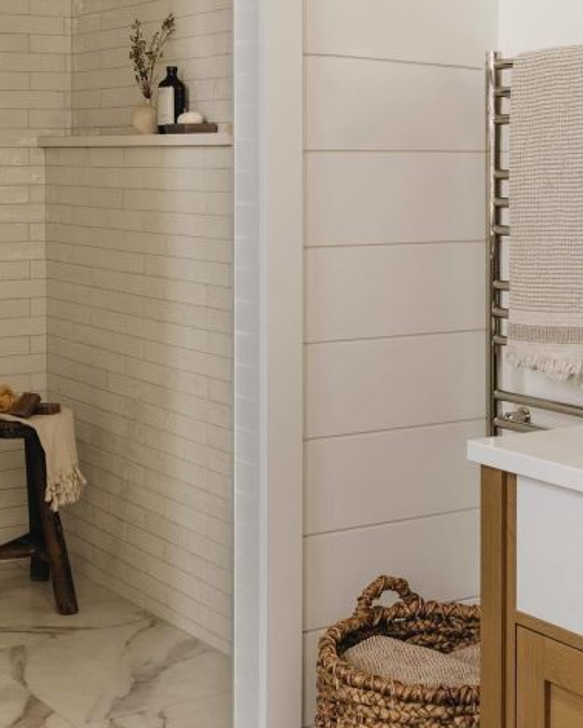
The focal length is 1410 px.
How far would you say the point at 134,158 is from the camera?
12.0ft

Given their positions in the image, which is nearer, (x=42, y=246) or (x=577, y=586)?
(x=577, y=586)

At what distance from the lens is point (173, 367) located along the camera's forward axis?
3541 millimetres

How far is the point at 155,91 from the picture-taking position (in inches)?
149

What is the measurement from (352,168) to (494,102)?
0.31 metres

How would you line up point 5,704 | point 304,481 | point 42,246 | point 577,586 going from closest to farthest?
point 577,586 → point 304,481 → point 5,704 → point 42,246

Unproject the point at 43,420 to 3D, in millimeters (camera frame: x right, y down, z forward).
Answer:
(-653, 145, 3848)

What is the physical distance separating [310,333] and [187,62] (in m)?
1.32

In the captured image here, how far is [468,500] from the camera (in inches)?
110

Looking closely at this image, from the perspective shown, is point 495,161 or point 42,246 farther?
point 42,246

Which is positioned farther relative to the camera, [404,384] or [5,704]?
[5,704]

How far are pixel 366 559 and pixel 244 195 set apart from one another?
0.71 meters

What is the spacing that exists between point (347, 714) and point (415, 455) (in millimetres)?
571

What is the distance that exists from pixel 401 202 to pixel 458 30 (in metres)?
0.36

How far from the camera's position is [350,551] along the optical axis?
266 cm

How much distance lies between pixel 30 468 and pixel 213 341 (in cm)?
82

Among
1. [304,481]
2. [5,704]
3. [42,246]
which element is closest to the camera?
[304,481]

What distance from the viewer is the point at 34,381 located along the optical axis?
426cm

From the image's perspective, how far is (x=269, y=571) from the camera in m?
2.54

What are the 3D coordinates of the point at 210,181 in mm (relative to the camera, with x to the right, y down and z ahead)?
(-190, -428, 3307)

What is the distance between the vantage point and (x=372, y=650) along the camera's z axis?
2.46 meters

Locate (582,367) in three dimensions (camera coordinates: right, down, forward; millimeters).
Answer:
(496, 7, 2398)

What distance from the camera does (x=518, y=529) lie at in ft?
6.38
